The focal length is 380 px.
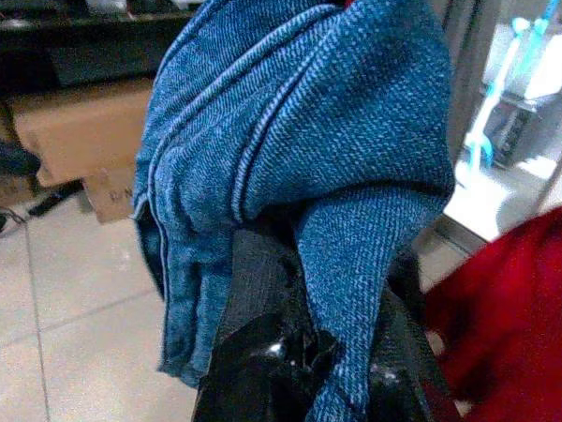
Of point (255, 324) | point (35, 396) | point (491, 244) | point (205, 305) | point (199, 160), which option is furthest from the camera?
point (35, 396)

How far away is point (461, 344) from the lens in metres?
0.303

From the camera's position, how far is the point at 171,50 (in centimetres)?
11.4

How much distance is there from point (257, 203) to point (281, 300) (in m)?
0.024

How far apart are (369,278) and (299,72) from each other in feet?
0.128

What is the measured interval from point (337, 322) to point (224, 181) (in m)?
0.039

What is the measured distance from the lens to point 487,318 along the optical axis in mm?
276

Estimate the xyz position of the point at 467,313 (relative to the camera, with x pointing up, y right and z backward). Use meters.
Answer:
(-0.082, 0.148, -0.300)

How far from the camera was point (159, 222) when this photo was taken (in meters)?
0.113

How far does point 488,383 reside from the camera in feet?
0.877

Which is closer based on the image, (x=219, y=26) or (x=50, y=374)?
(x=219, y=26)

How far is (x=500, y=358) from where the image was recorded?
0.843 ft

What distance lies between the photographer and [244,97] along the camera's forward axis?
0.084m

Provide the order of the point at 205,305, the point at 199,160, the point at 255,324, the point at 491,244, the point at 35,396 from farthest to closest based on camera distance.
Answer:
the point at 35,396
the point at 491,244
the point at 205,305
the point at 199,160
the point at 255,324

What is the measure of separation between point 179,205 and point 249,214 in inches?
1.10

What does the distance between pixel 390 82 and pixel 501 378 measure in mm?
258

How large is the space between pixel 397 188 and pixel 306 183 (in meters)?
0.017

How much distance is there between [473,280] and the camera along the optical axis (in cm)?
30.0

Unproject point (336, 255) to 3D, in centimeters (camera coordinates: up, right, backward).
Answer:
(-0.8, 1.0, -6.6)

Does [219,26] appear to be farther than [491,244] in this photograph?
No

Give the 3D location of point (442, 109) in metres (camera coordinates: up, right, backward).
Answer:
(0.019, 0.029, -0.069)

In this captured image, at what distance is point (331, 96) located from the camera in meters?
0.066

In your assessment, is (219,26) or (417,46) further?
(219,26)
